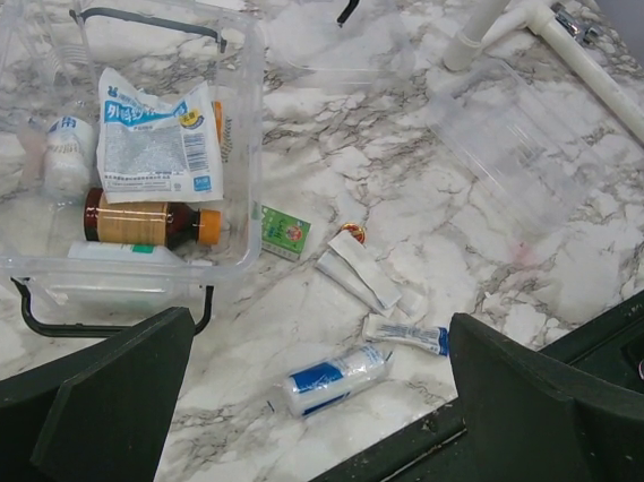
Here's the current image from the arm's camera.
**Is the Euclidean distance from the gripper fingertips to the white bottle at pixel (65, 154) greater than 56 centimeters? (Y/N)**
N

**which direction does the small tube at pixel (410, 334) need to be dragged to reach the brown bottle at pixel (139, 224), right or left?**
left

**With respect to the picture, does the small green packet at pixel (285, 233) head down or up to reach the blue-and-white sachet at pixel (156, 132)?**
up

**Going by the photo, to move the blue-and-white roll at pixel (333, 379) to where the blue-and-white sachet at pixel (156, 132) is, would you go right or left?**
left

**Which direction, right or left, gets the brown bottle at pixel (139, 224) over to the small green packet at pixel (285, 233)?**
right

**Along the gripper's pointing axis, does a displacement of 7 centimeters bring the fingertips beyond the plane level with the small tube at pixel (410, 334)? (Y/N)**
N

